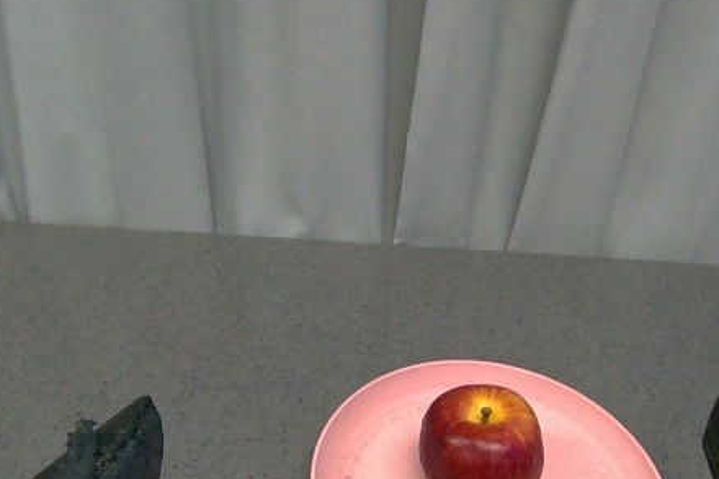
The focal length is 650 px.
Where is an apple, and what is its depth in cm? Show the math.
Position in the image: (482, 453)
Opposite edges: (419, 454), (543, 454)
Apparent span = 543 - 419 = 124 px
Physical span ≈ 7.4 cm
Distance from the camera = focal length * physical span / apparent span = 650 * 7.4 / 124 = 38.8 cm
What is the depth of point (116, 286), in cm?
62.6
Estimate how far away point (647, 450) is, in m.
0.486
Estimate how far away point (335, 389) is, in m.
0.520
